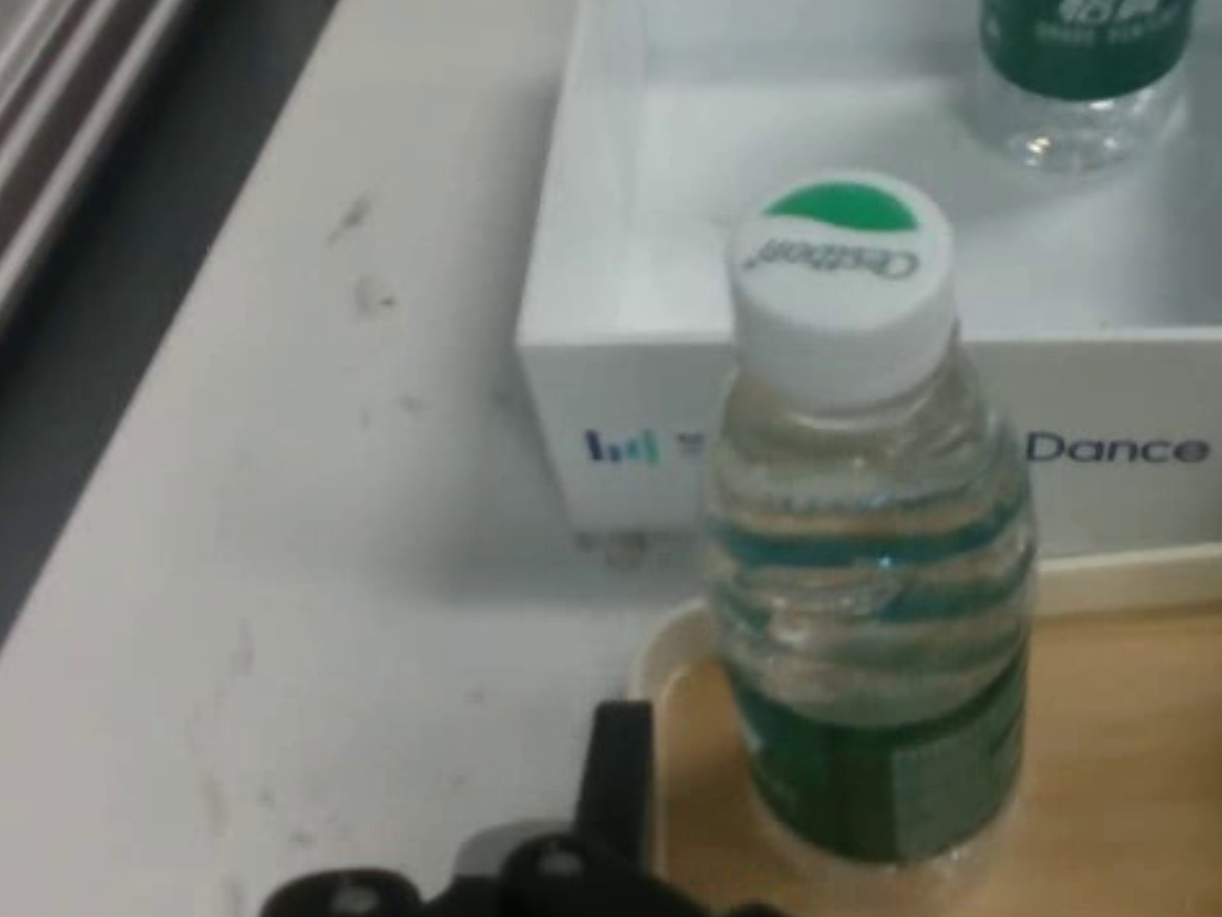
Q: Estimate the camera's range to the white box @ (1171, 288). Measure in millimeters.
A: Seen from the camera, the white box @ (1171, 288) lies at a depth of 453 millimeters.
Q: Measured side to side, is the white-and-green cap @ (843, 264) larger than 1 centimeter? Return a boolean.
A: true
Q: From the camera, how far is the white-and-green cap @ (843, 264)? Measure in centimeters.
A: The distance between the lens and the white-and-green cap @ (843, 264) is 21.5 centimeters.
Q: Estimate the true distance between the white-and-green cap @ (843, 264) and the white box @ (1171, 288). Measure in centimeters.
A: As the crow flies, the white-and-green cap @ (843, 264) to the white box @ (1171, 288) is 26.4 centimeters.
